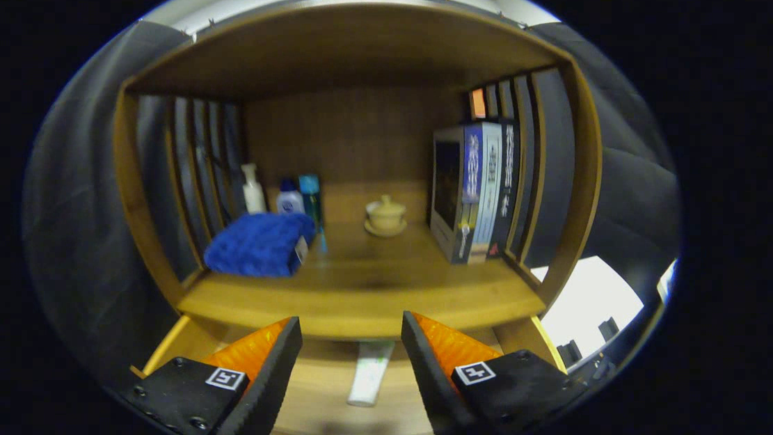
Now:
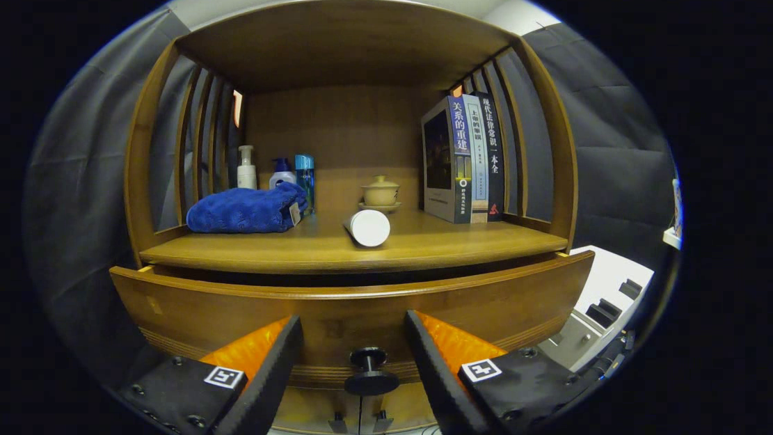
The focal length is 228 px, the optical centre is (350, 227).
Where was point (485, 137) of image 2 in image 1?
[501, 176]
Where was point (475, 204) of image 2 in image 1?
[475, 248]
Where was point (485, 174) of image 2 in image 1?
[492, 218]
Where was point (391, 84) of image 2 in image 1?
[402, 84]
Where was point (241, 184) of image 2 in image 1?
[250, 205]
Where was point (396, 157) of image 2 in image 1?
[405, 169]
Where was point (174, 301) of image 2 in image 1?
hidden
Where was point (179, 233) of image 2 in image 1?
[200, 275]
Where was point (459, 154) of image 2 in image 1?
[466, 201]
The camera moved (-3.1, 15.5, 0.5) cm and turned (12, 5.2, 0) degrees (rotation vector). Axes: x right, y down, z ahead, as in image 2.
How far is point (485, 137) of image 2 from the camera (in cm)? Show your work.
Same point in image 1: (501, 176)
Lens distortion: too large to triangulate
Depth by eye ~ 31.5 cm
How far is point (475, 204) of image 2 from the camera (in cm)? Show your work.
Same point in image 1: (475, 248)
Lens distortion: too large to triangulate
Depth by eye ~ 33.9 cm
